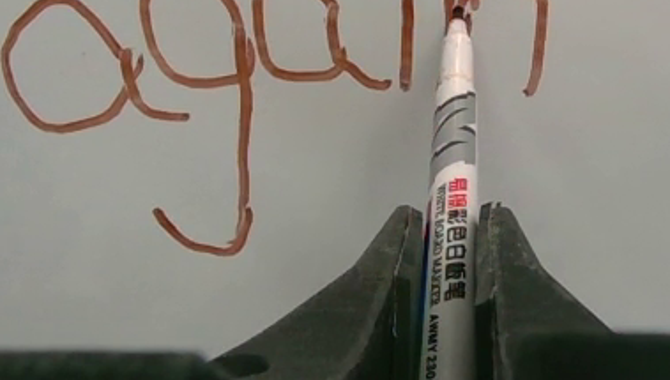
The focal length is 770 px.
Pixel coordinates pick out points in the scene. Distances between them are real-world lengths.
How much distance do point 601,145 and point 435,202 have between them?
0.287ft

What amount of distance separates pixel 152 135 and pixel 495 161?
0.097 m

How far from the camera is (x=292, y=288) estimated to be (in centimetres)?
25.4

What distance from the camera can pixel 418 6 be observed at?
0.202 m

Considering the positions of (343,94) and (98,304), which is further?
(98,304)

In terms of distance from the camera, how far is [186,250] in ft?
0.815

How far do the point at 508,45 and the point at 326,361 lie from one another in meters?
0.145

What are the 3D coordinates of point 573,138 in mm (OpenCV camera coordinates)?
(69, -15, 212)

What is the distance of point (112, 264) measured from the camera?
0.253m

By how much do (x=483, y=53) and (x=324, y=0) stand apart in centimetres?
4.5

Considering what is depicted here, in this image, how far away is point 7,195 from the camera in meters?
0.243

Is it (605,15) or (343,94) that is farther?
(343,94)

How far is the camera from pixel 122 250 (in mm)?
250

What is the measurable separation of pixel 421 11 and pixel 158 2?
2.67 inches

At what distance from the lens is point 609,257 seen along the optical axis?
231 millimetres

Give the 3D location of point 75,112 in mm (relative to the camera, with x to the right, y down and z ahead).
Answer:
(-69, -22, 226)

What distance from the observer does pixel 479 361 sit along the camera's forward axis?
0.360 feet

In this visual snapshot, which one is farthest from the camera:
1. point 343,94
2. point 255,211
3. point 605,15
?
point 255,211

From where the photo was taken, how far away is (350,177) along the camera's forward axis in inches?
9.04

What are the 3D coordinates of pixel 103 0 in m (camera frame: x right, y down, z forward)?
(-0.058, -0.049, 0.208)

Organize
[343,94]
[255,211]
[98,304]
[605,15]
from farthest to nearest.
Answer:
[98,304]
[255,211]
[343,94]
[605,15]

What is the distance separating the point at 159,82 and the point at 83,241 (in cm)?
6.0

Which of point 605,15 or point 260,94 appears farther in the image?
point 260,94
